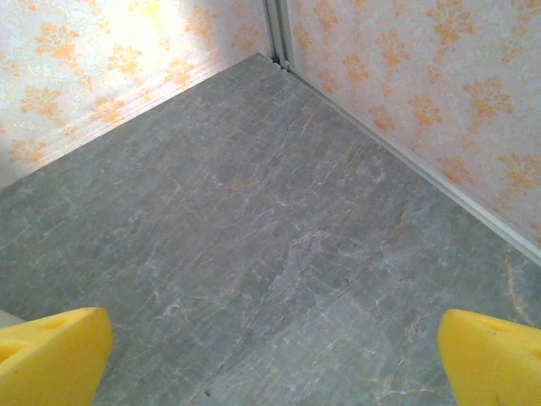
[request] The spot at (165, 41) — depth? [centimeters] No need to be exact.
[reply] 55 cm, roughly.
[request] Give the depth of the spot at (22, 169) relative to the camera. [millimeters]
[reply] It's about 552 mm away.
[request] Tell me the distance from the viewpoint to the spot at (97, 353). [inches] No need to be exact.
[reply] Around 3 in.
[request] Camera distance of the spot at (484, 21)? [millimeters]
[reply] The depth is 318 mm.
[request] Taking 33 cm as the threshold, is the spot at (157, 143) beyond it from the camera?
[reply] Yes.
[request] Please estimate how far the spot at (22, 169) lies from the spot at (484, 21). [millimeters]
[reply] roughly 682 mm
